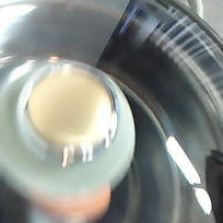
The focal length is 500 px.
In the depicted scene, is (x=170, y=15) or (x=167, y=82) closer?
(x=170, y=15)

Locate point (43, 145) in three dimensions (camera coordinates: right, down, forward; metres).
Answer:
(-0.030, 0.015, 0.215)

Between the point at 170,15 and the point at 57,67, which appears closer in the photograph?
the point at 57,67

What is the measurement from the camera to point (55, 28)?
0.326 meters

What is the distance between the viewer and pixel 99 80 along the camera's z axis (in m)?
0.226

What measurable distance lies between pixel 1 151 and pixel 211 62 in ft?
0.480

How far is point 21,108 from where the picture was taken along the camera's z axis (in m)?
0.217

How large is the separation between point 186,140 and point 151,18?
0.289 ft

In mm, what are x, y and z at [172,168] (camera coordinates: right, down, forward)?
(42, 40, 359)

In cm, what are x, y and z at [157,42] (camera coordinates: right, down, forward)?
(2.9, -4.5, 32.2)

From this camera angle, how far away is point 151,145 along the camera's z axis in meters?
0.369

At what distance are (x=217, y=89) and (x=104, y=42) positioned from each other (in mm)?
80

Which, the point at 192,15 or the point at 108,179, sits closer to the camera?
the point at 108,179

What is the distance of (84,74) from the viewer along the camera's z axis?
22.5 centimetres

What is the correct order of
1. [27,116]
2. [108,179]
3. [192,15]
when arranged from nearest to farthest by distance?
1. [27,116]
2. [108,179]
3. [192,15]

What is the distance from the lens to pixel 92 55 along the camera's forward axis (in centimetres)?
34.4

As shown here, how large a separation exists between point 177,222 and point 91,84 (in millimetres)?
155

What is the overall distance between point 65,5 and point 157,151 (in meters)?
0.126

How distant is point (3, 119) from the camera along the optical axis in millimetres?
230

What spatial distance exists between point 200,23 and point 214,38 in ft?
0.041

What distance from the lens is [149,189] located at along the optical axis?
36.2 centimetres

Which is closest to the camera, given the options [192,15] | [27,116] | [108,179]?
[27,116]

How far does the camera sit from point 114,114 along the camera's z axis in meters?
0.223
